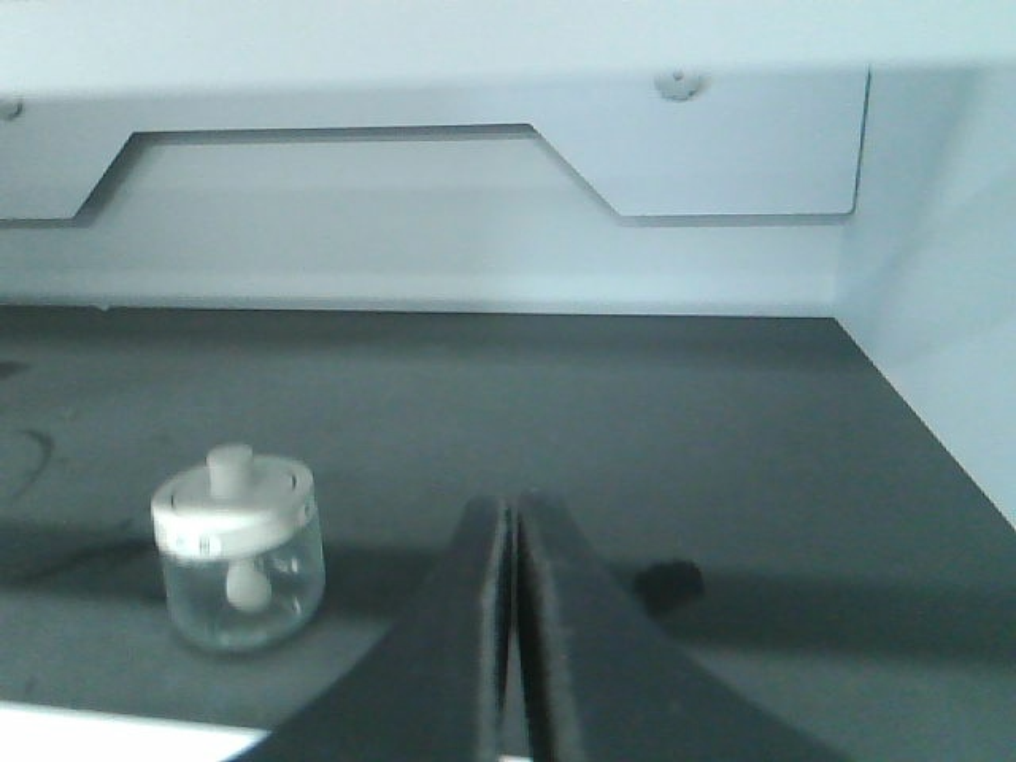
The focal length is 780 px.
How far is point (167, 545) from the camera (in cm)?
39.1
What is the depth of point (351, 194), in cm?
101.1
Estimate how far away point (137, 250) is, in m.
1.094
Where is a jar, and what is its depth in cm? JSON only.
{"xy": [238, 531], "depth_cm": 38.6}
